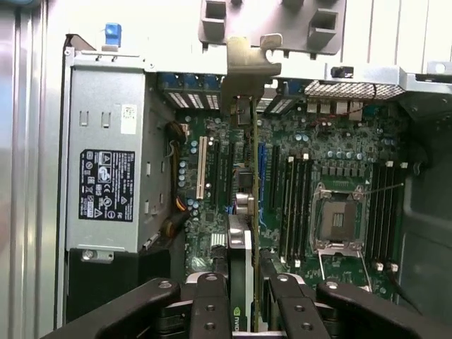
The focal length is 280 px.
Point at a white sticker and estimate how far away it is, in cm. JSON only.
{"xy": [128, 119], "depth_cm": 24.9}
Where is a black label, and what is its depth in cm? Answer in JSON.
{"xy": [106, 185], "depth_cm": 25.1}
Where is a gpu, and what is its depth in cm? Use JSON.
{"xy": [241, 258], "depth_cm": 13.0}
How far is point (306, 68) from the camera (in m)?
0.24
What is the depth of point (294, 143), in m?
0.39
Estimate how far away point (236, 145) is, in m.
0.39
